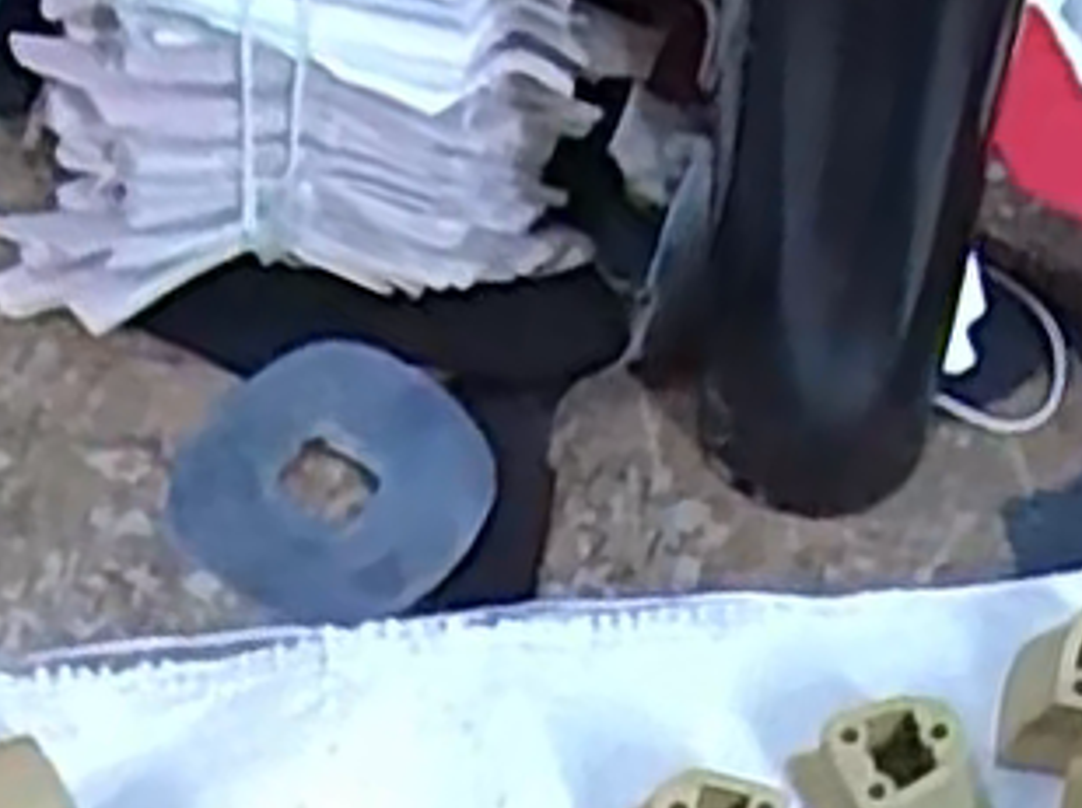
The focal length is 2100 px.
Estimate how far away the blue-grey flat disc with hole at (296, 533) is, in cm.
56.2
